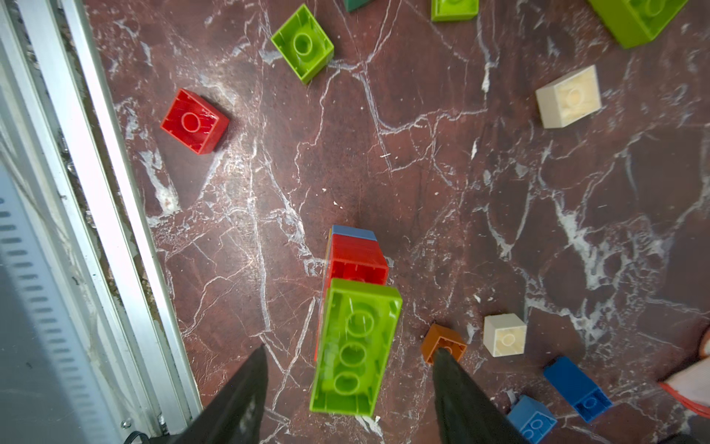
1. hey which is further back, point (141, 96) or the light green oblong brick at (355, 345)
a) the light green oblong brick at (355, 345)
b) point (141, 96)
b)
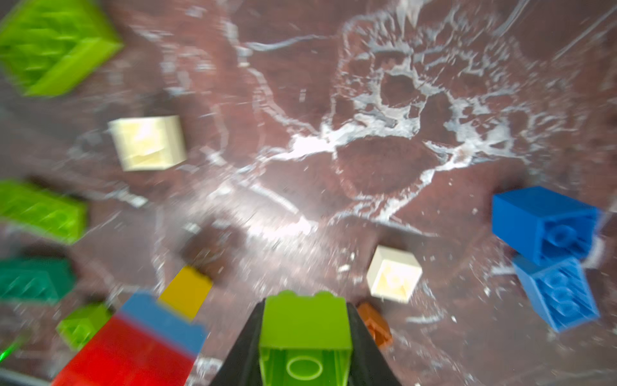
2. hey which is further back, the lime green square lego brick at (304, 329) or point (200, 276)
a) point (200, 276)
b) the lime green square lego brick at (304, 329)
a)
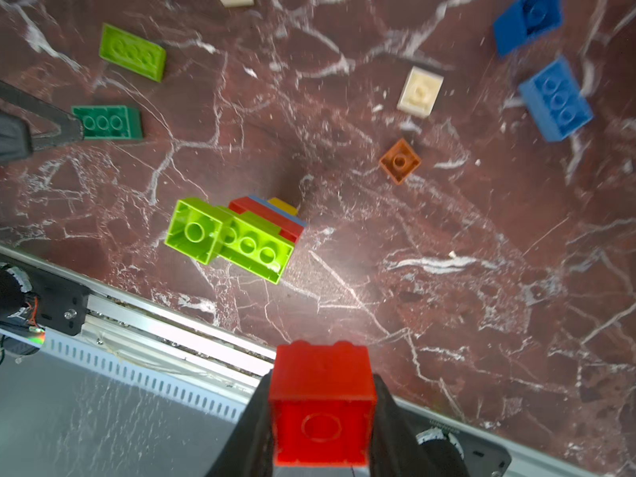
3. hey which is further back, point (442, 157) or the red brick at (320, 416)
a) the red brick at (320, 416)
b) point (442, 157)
b)
